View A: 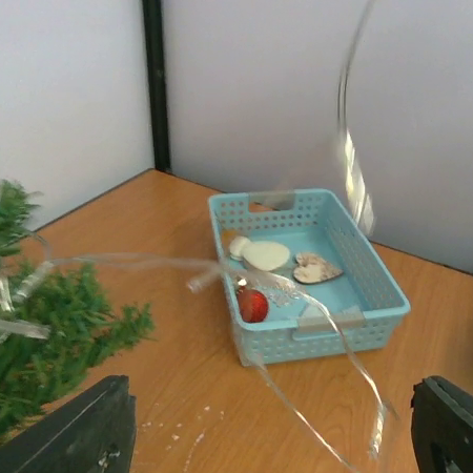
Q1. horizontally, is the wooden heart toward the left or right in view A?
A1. right

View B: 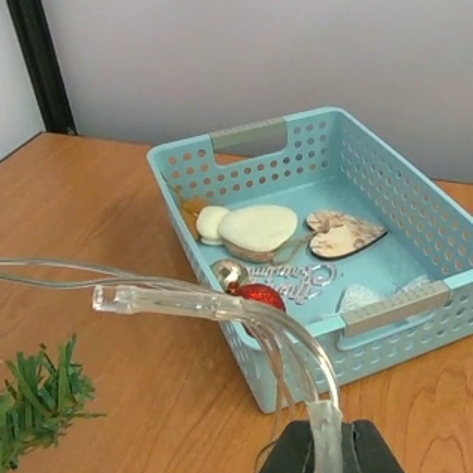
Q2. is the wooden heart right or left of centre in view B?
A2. right

